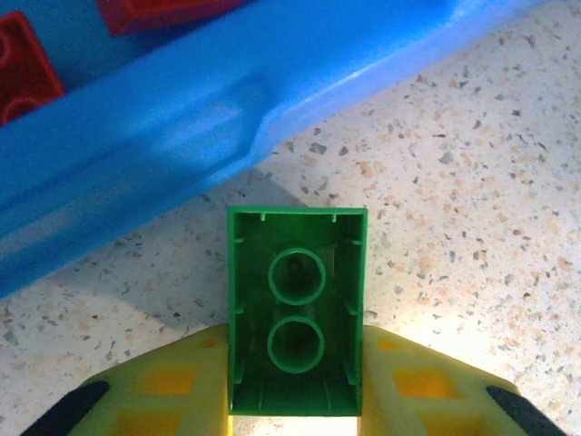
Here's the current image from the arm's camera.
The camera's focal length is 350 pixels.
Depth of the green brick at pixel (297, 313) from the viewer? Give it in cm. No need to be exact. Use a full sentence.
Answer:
From the lens, the green brick at pixel (297, 313) is about 8cm away.
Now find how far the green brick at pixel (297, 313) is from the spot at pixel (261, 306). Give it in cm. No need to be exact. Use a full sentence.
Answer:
The estimated distance from the green brick at pixel (297, 313) to the spot at pixel (261, 306) is 2cm.
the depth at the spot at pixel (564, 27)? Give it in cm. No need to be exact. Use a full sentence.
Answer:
The camera sees the spot at pixel (564, 27) at a depth of 11cm.
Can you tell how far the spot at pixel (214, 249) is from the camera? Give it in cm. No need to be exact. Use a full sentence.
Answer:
The spot at pixel (214, 249) appears at a camera distance of 10cm.
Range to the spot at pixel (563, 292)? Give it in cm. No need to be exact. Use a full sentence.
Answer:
Relative to the camera, the spot at pixel (563, 292) sits at a depth of 11cm.
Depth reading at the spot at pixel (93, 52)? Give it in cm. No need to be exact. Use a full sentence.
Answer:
Measured from the camera, the spot at pixel (93, 52) is 9cm away.
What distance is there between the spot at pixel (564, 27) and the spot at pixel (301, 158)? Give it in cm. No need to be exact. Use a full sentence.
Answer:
Measured in 3D, the distance from the spot at pixel (564, 27) to the spot at pixel (301, 158) is 9cm.
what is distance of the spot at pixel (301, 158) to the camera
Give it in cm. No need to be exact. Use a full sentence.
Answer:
The camera sees the spot at pixel (301, 158) at a depth of 10cm.
